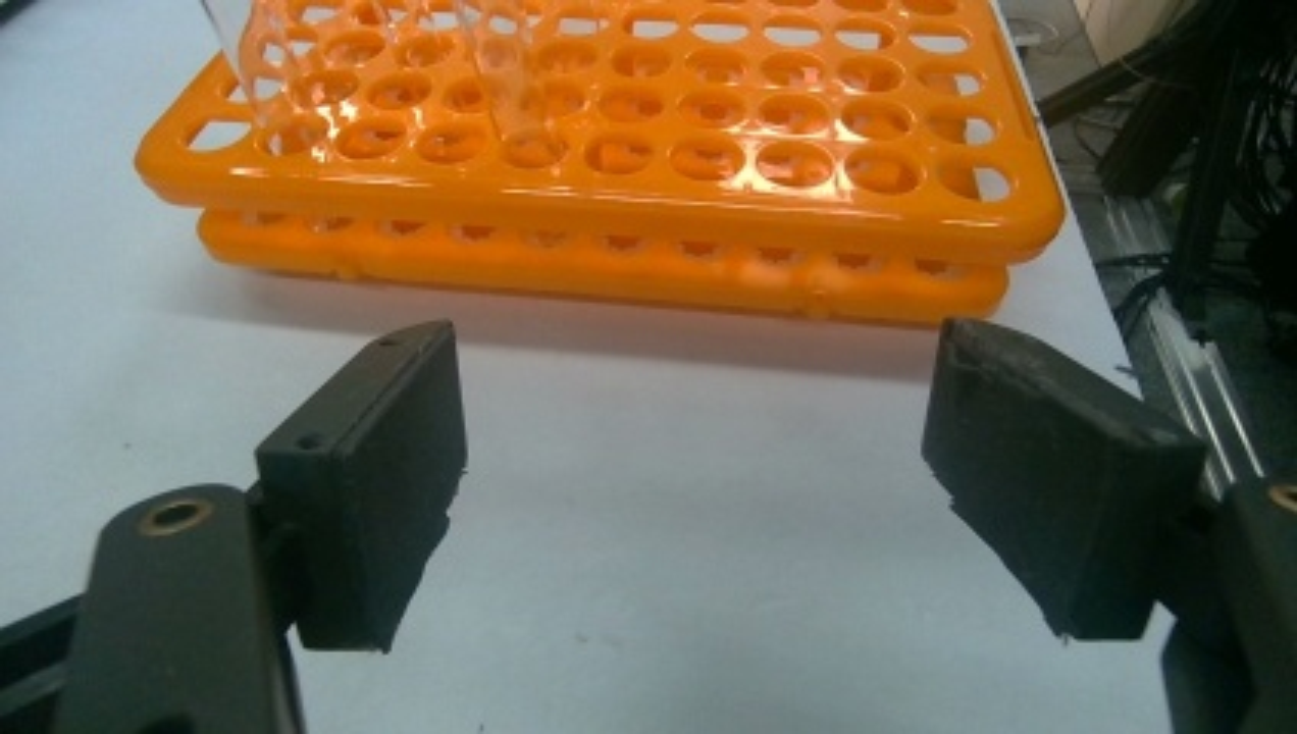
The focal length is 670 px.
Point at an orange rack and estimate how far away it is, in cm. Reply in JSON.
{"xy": [790, 163], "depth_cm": 17.3}
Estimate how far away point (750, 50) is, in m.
0.201
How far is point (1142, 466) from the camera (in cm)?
6.8
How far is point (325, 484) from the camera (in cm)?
6.8
